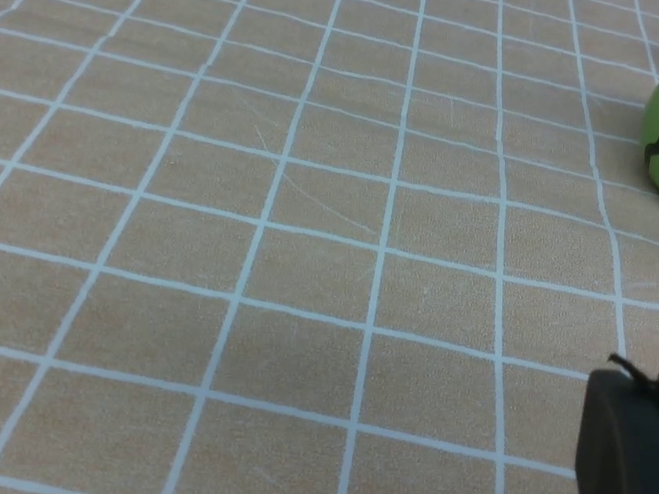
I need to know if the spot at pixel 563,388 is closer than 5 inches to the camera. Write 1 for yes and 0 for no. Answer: 0
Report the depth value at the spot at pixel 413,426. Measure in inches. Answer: 8.9 inches.
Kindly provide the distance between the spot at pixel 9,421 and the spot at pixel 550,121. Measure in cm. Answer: 28.0 centimetres.
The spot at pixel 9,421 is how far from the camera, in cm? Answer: 20.6 centimetres.
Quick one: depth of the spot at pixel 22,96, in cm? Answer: 30.0 centimetres.
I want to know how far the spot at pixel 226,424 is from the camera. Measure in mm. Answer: 216 millimetres.
